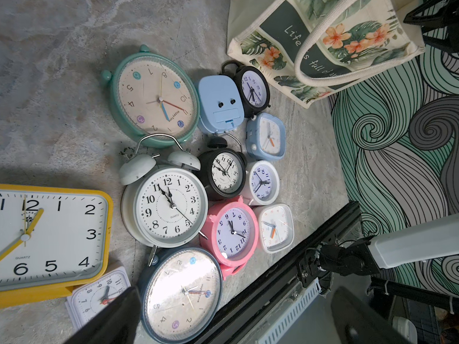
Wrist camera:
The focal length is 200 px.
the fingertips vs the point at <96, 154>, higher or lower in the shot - lower
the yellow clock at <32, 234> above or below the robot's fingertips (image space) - above
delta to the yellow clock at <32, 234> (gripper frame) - left 21 cm, down 5 cm, forward 10 cm
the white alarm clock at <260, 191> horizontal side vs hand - right
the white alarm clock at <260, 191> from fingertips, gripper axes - right 5 cm, down 12 cm, forward 30 cm
